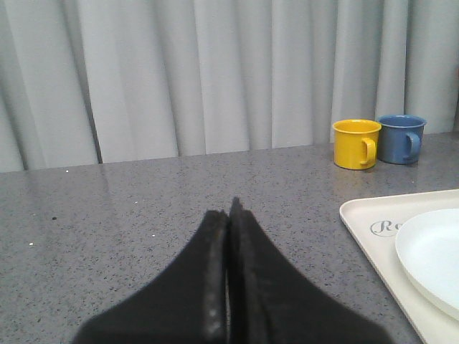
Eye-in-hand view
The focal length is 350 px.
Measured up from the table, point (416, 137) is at 5.3 centimetres.
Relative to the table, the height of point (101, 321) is 20.1 centimetres.
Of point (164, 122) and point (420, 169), point (164, 122) is higher.
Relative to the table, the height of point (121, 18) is 26.4 centimetres.
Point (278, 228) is 0.0 centimetres above the table.
